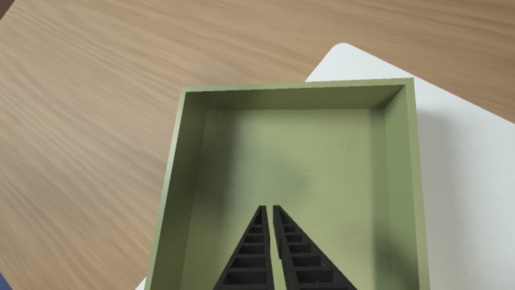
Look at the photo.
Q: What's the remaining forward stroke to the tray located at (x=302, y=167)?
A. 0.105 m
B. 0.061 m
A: B.
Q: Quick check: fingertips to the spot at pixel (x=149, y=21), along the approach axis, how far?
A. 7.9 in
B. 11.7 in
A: A.
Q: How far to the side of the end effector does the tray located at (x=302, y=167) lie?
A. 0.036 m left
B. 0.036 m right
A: B.
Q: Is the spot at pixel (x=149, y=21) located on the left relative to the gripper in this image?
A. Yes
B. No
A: A.
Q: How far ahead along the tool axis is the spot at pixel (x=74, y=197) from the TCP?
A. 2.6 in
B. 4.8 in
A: B.
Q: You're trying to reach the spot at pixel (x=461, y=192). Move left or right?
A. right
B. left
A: A.
